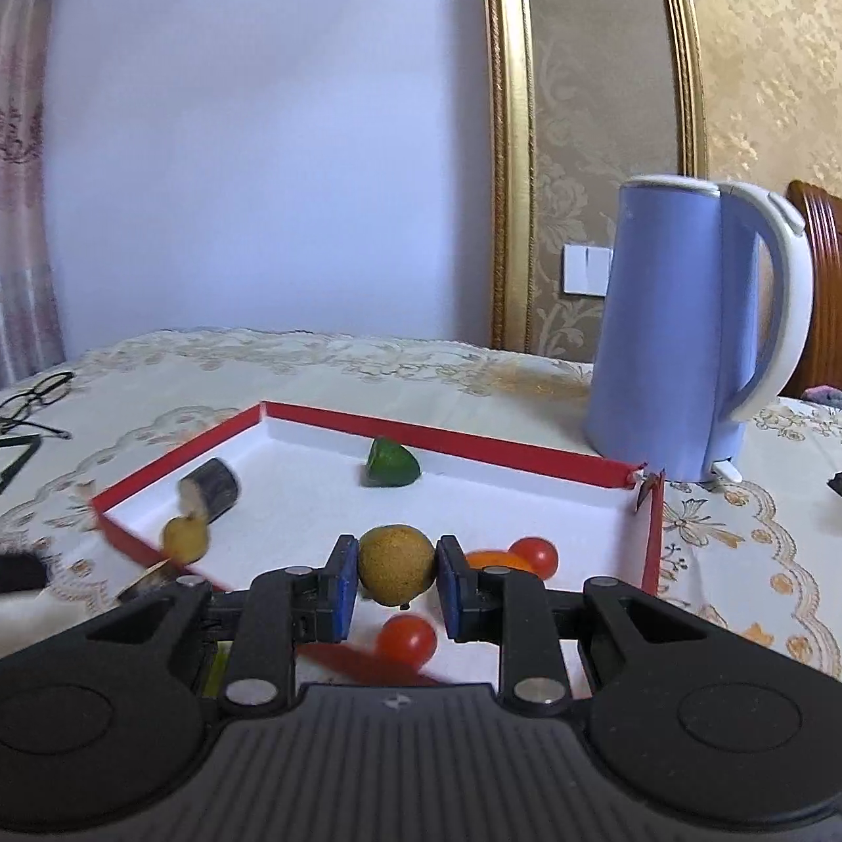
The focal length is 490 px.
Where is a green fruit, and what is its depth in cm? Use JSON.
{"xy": [396, 556], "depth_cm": 12.9}
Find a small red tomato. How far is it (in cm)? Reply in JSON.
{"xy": [407, 640], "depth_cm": 19.8}
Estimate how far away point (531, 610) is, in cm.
7.9
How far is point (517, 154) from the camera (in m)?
0.752
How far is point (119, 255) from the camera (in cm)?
108.3
